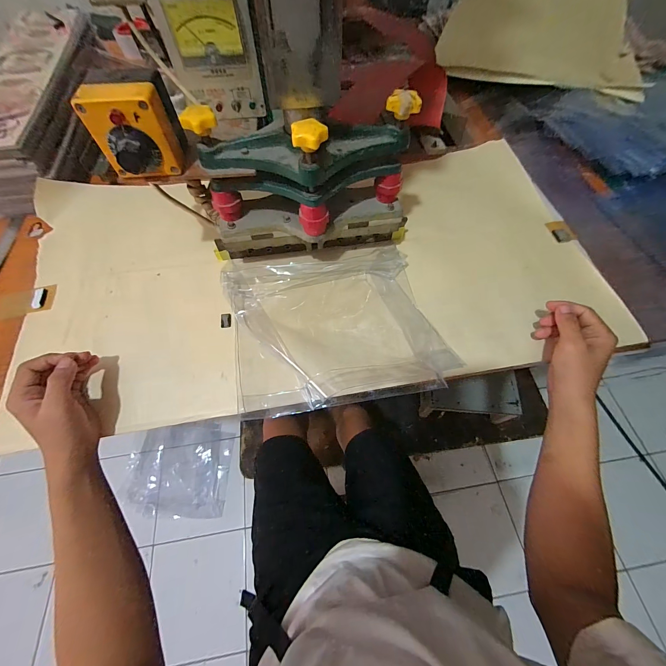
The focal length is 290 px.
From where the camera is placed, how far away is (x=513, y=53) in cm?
77.0

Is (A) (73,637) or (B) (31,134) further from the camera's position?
(B) (31,134)

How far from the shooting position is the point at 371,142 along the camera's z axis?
34.6 centimetres

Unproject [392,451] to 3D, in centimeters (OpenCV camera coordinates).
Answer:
(14.3, 28.6, 71.0)

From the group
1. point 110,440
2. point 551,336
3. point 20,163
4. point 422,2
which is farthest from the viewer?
point 422,2

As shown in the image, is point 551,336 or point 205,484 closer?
point 551,336

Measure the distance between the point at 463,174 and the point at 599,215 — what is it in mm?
288

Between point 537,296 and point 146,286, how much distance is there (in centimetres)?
62.0

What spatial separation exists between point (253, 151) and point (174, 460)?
116.6 centimetres

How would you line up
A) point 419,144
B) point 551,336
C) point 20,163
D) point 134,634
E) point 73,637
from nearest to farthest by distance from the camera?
1. point 73,637
2. point 134,634
3. point 551,336
4. point 20,163
5. point 419,144

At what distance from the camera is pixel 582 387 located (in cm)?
34.0

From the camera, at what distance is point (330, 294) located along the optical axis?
1.479 feet

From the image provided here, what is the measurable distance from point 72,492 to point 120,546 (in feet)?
0.281

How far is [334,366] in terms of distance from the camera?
0.404 meters

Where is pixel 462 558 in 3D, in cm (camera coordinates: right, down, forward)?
(45.3, 79.1, 103.4)

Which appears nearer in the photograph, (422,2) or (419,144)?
(419,144)

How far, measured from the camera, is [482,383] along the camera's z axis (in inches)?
42.61

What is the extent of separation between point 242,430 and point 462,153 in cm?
113.9

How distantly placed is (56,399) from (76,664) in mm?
251

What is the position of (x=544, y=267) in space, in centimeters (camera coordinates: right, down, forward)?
(34.5, -10.7, 48.1)

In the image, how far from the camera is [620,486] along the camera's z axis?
1.212m

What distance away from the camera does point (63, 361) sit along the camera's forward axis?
0.334 meters

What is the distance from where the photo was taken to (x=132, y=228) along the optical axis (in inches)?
20.64
